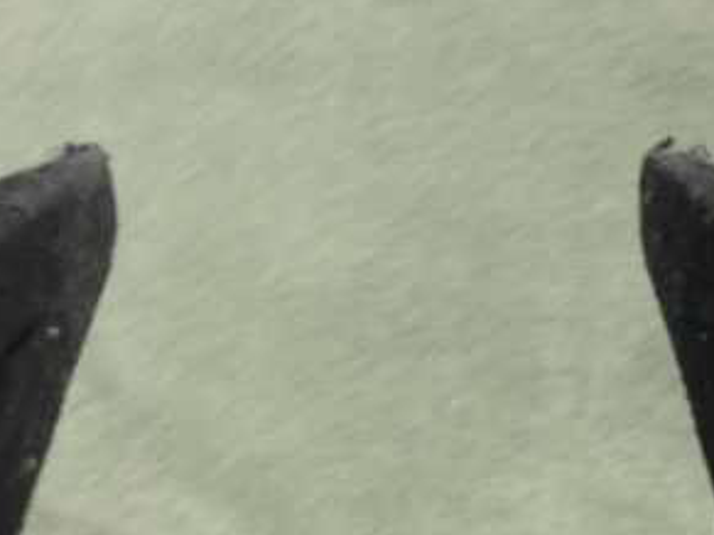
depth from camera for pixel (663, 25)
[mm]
308 mm.
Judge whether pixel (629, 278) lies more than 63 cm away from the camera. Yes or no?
No.
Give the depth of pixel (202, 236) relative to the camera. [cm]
30.8 cm.
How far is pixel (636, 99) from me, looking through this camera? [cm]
30.5 cm.
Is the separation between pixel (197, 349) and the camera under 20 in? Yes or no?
Yes.
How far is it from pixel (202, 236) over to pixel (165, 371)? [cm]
2.8 cm.
